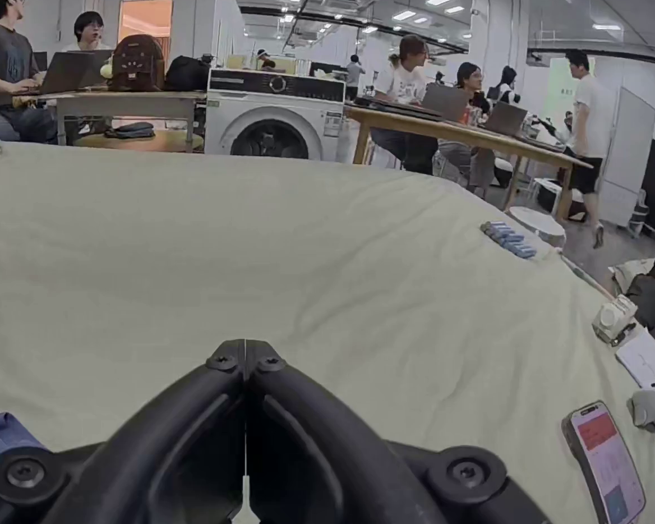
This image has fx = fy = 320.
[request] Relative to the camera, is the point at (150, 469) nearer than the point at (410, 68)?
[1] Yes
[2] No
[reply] [1] Yes
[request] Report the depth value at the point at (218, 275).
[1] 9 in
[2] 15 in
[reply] [2] 15 in
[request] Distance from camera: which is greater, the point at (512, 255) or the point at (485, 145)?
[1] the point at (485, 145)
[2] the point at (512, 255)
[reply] [1] the point at (485, 145)
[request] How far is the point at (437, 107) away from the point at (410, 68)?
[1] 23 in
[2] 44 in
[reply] [1] 23 in
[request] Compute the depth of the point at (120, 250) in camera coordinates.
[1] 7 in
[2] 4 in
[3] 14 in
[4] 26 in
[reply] [3] 14 in
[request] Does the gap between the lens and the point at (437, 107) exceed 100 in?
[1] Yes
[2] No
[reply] [2] No
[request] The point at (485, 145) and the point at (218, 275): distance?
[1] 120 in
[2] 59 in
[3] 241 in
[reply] [2] 59 in
